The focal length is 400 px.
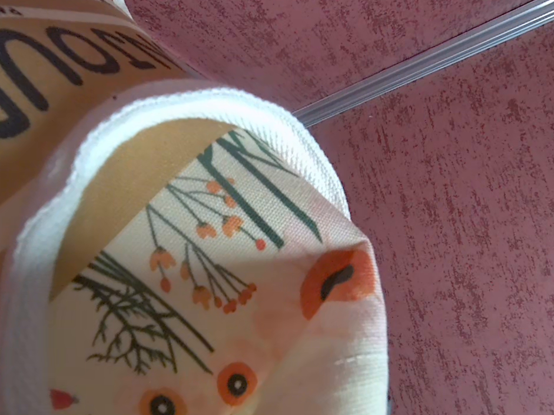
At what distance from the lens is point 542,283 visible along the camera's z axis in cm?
77.3

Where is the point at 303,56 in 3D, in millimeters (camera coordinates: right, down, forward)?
(41, -243, 726)

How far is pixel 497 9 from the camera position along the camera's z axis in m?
0.77

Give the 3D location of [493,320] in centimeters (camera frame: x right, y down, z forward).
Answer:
(41.2, 20.8, 79.3)

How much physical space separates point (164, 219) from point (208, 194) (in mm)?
16

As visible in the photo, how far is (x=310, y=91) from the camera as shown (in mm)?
864

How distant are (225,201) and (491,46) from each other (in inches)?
34.47

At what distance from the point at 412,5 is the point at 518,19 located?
26.1 cm

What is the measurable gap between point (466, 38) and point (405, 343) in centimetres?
57.4

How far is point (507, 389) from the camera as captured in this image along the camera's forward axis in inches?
30.40

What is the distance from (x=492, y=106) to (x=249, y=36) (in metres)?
0.50

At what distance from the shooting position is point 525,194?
79.8cm

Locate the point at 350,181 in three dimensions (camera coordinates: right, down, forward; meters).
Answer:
(0.157, -0.049, 0.919)

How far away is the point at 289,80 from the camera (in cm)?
79.4

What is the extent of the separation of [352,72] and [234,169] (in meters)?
0.76

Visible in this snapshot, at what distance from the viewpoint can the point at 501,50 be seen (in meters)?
0.84

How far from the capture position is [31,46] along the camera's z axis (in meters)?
0.12

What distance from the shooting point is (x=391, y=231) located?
2.870ft
